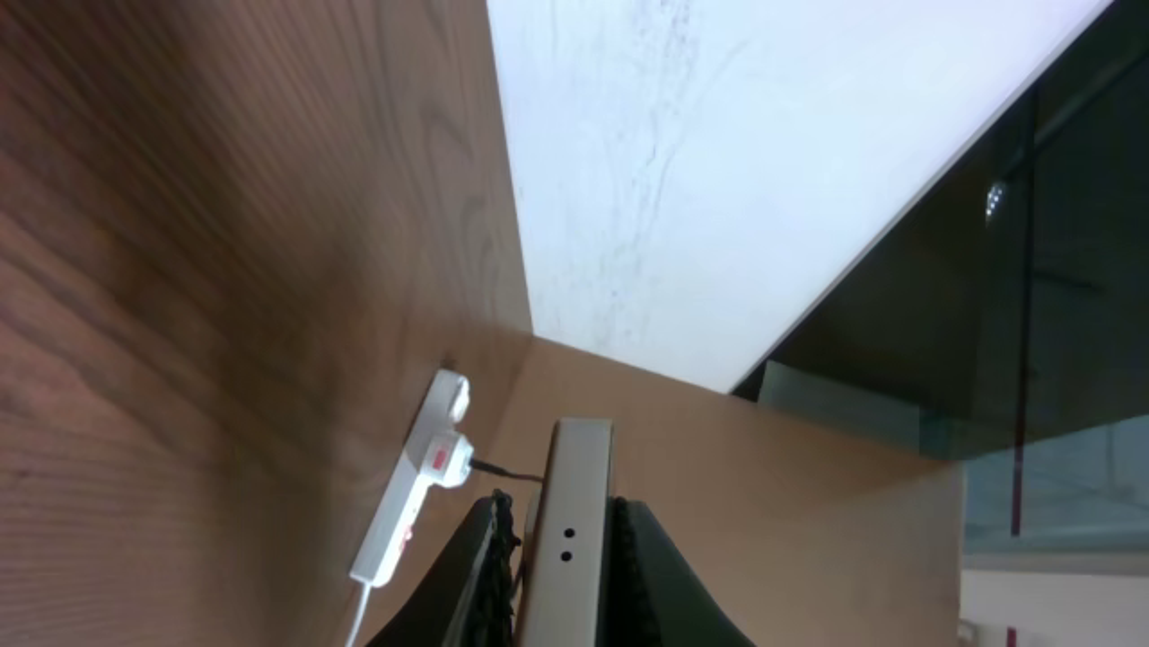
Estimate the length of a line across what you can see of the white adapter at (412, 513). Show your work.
True size ≈ 20.6 cm
Edges: (381, 585), (468, 386)
Size in pixels = √((468 − 381)² + (585 − 386)²) = 217 px
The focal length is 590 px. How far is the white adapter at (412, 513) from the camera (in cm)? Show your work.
Depth = focal length × true size / size in pixels = 590 × 20.6 / 217 = 56.0 cm
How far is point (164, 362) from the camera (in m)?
0.24
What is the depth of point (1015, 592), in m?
1.74
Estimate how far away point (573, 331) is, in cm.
100.6
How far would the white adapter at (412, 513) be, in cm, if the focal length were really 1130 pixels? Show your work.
Depth = focal length × true size / size in pixels = 1130 × 20.6 / 217 = 107.3 cm
